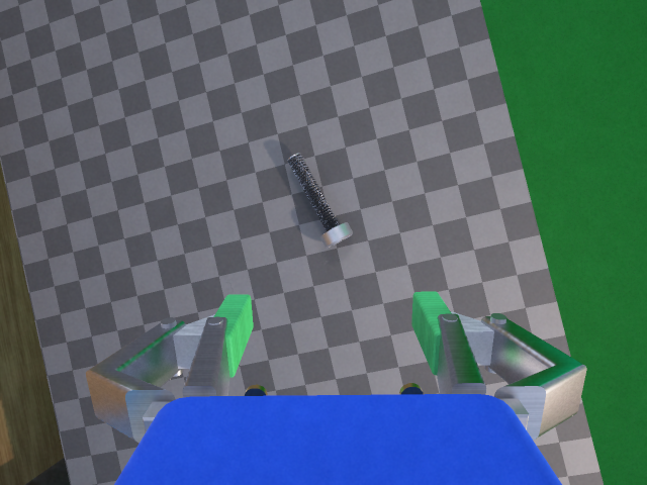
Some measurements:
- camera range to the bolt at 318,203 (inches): 14.1
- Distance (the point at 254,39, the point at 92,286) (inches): 12.6
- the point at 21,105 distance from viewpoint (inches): 16.7
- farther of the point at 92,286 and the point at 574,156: point at 574,156
